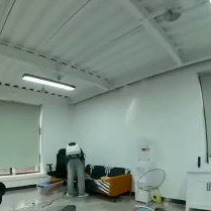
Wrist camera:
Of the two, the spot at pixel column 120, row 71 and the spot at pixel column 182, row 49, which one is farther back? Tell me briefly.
My answer is the spot at pixel column 120, row 71.
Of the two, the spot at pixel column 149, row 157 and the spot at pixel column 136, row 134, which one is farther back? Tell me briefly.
My answer is the spot at pixel column 136, row 134.
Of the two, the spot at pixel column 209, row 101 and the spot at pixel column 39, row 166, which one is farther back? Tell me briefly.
My answer is the spot at pixel column 39, row 166.
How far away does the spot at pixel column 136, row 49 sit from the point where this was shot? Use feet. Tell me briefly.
That's 8.8 ft.
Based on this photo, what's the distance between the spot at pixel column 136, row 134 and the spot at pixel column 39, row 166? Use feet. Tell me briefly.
roughly 10.3 ft
